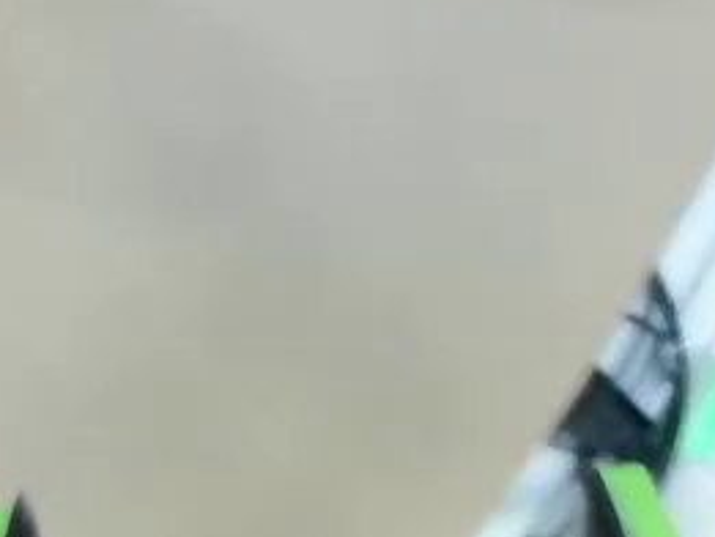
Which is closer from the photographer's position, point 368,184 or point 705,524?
point 368,184

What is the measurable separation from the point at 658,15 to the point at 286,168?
16.6 centimetres

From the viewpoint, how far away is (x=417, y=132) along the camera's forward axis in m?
0.39

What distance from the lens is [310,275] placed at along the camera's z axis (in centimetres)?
39.3

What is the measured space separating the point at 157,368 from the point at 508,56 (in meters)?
0.19

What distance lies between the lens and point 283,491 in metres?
0.41

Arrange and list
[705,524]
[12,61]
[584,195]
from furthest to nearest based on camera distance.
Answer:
1. [705,524]
2. [584,195]
3. [12,61]

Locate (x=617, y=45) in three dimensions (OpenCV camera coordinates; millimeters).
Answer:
(107, -89, 391)

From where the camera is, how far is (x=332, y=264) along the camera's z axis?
39.3 centimetres

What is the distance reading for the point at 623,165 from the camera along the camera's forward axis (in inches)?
15.70

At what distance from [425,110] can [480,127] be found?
2.3cm

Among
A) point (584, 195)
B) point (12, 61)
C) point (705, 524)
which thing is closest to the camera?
point (12, 61)

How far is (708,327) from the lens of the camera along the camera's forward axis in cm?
57.5

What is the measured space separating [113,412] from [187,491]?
45 mm

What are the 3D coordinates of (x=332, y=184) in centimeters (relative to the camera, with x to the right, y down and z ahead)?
(-0.9, -3.2, 38.8)

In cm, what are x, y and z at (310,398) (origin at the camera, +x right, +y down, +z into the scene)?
(-1.8, 5.3, 40.1)

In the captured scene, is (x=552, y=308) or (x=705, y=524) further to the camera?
(x=705, y=524)

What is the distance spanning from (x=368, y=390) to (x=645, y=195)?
0.454 ft

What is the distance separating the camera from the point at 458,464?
0.41 meters

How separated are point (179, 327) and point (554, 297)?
152 mm

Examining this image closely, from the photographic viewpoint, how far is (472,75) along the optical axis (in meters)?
0.39

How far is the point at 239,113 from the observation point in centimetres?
37.9
